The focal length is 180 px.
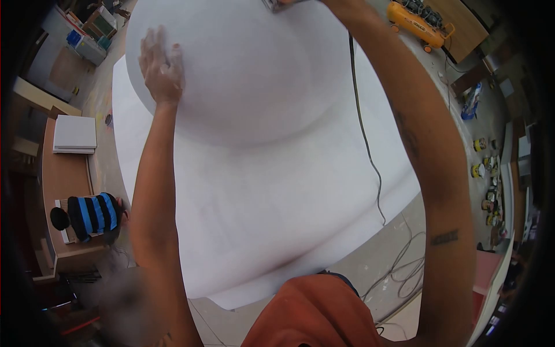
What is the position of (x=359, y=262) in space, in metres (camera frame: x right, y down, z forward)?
(0.731, 0.831, 1.247)

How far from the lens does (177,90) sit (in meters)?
0.279

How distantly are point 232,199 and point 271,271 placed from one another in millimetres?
336

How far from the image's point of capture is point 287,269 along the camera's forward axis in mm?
625

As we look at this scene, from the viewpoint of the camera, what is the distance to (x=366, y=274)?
1220 millimetres

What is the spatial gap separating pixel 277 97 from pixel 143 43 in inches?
13.10

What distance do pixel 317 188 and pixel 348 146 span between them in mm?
172

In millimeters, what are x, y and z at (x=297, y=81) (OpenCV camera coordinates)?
(48, -180, 346)

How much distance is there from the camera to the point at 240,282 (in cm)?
57.2

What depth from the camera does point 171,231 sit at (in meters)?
0.227

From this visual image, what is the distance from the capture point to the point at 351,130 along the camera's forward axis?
1.747 feet

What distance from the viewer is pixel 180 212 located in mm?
507

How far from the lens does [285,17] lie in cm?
23.1

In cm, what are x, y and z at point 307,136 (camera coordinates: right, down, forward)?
(9.9, -8.9, 52.1)

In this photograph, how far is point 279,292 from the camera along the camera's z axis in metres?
0.319
